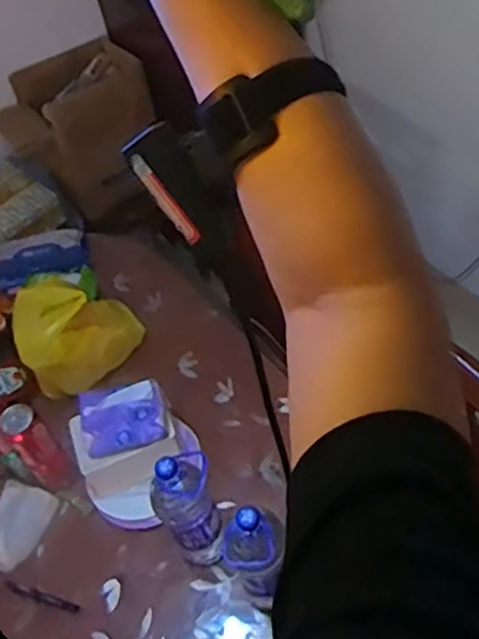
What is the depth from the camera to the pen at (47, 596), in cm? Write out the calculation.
Edge pixels: (5, 584), (80, 611)
Actual size parallel to the image plane ~ 13.2 cm
Apparent size = sqrt((80 - 5)**2 + (611 - 584)**2) = 80 px
Focal length ~ 660 px
Depth = focal length * actual size / apparent size = 660 * 13.2 / 80 = 108.9 cm
